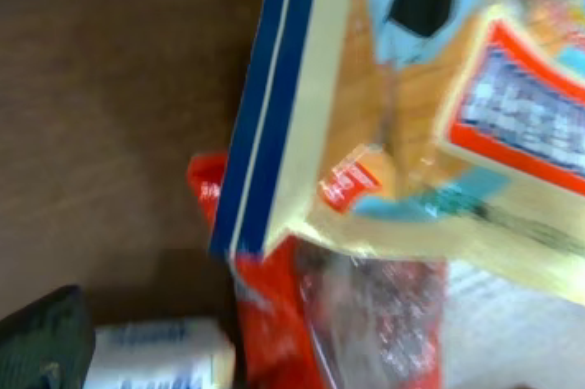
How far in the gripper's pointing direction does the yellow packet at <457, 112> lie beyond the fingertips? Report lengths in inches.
About 3.1 in.
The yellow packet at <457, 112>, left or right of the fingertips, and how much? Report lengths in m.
Right 0.031 m.
